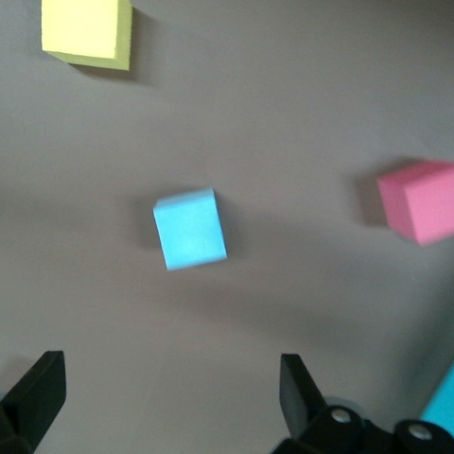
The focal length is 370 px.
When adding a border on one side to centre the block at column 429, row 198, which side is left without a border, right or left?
left
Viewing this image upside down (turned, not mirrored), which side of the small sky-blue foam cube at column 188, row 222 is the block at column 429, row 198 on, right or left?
left
